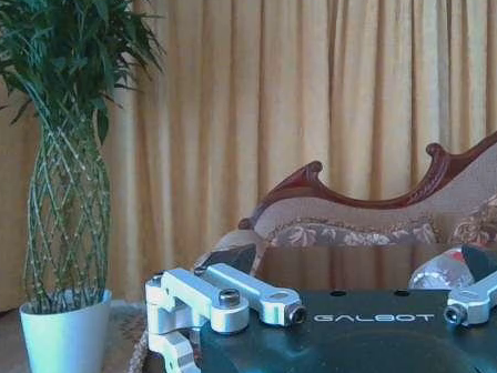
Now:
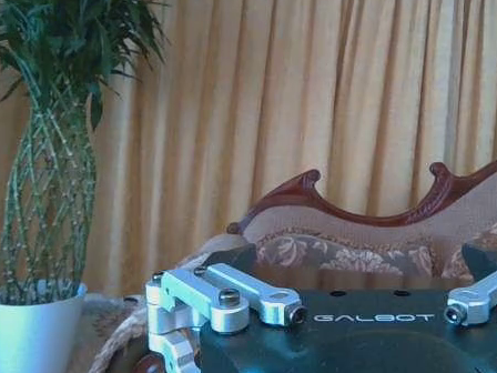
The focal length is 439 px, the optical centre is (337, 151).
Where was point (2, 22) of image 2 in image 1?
[5, 48]
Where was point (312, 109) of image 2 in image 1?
[308, 103]
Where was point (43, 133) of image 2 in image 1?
[56, 150]
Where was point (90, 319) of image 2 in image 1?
[116, 323]
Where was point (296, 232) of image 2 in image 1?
[305, 222]
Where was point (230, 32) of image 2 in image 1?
[222, 37]
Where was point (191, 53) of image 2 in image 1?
[186, 61]
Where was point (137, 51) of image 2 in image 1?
[135, 64]
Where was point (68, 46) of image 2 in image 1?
[71, 65]
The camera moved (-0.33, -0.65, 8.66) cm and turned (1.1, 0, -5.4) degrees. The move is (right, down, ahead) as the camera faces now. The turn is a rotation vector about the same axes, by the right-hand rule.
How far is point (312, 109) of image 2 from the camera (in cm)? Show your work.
Same point in image 1: (308, 103)
Lens distortion: small
Without the rotation = (308, 103) rotated by (-1.1, 0, 5.4) degrees = (312, 109)
Parallax in x = 312 - 312 = 0 px, too small to triangulate
Estimated depth ≈ 244.0 cm
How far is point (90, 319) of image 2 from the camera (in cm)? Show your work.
Same point in image 1: (116, 323)
Lens distortion: small
Without the rotation = (116, 323) rotated by (-1.1, 0, 5.4) degrees = (99, 311)
Parallax in x = 99 - 90 = 9 px, too small to triangulate
Estimated depth ≈ 223.5 cm
